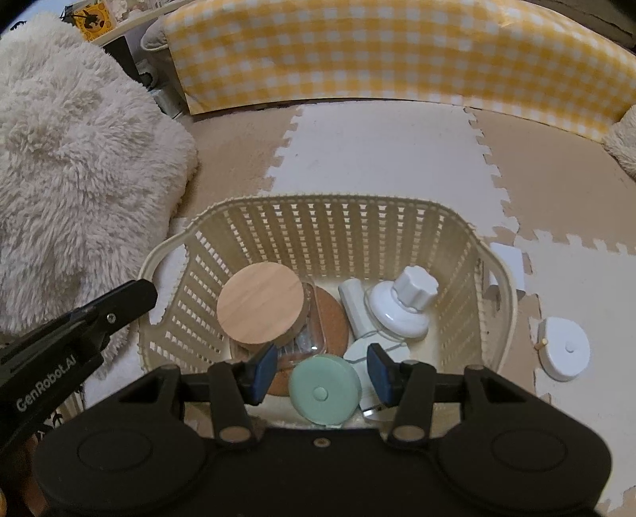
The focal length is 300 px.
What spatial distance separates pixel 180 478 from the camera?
0.04 m

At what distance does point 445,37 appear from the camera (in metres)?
0.30

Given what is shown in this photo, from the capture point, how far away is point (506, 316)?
0.383ft

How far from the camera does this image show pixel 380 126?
389mm

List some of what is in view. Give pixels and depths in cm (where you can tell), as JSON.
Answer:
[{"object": "basket", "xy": [330, 223], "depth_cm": 20.3}, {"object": "white rounded tape measure", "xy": [565, 350], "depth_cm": 17.6}, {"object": "mint tape measure", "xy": [324, 390], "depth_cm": 18.2}, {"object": "shaggy cream cushion", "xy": [72, 179]}, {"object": "grainy cork disc", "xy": [332, 318], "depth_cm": 22.9}, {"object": "white block", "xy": [511, 265]}]

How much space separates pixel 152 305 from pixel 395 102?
0.47 metres

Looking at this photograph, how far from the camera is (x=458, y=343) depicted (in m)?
0.17

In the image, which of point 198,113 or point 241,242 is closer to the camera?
point 241,242

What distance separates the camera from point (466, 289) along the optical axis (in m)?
0.17

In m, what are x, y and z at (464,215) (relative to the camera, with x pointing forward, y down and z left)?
(0.284, -0.063, -0.149)

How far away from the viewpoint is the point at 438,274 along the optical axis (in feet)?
0.67

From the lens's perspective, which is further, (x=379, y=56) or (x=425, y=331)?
(x=379, y=56)

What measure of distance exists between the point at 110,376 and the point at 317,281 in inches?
9.39

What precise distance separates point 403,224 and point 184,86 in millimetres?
506

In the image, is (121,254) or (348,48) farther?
(348,48)

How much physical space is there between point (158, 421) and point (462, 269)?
17.7 centimetres

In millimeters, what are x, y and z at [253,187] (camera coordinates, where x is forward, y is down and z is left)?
(348, -109, 88)

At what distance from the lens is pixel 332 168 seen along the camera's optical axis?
1.139ft
